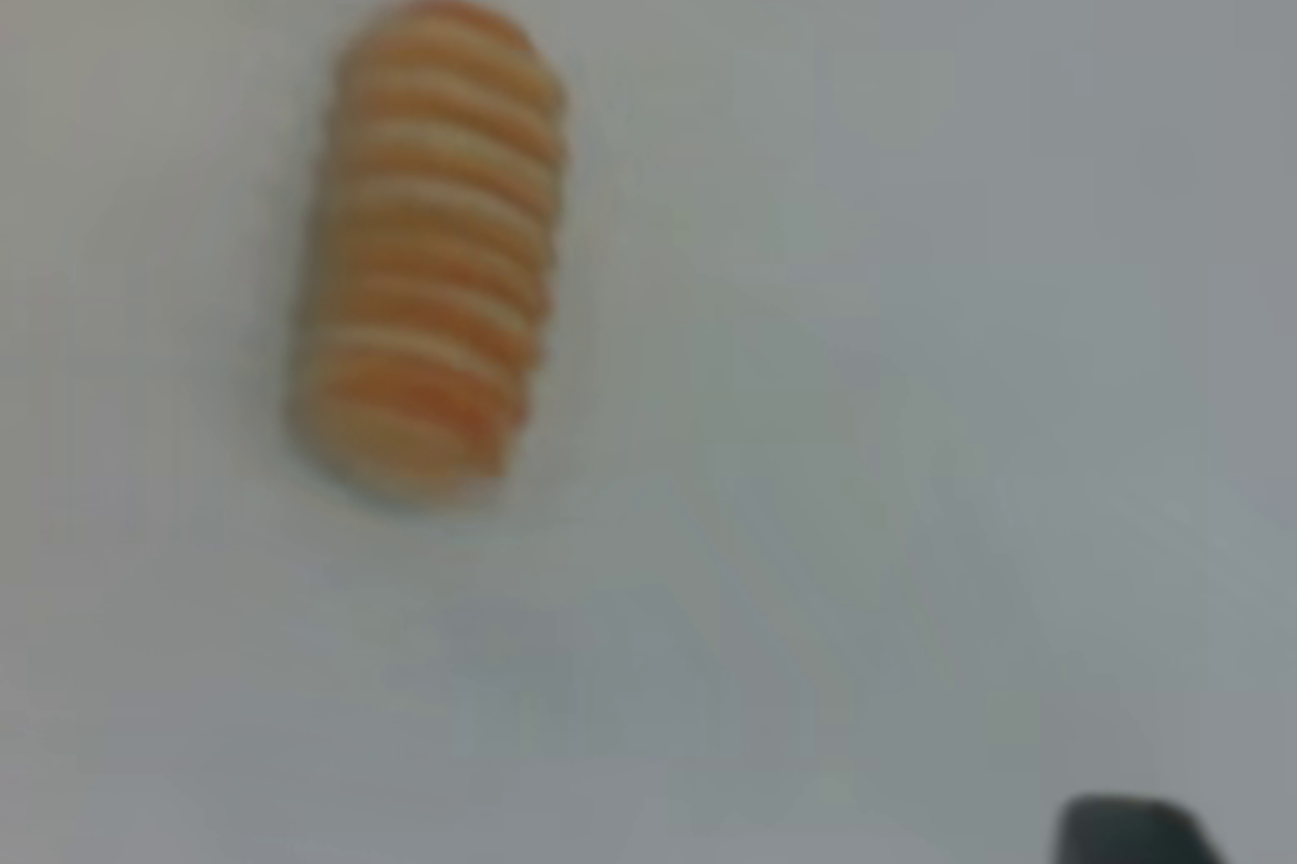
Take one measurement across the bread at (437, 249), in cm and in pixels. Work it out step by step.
Physical size ≈ 6.3 cm
Edges: (307, 230), (554, 266)
Apparent size = sqrt((554 - 307)^2 + (266 - 230)^2) = 250 px
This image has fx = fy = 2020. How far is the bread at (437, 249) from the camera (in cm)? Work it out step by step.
Distance = focal length * physical size / apparent size = 2020 * 6.3 / 250 = 50.9 cm
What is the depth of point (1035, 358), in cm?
58.6
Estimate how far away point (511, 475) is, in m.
0.52
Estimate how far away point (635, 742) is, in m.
0.49
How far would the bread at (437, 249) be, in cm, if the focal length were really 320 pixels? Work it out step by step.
Distance = focal length * physical size / apparent size = 320 * 6.3 / 250 = 8.1 cm
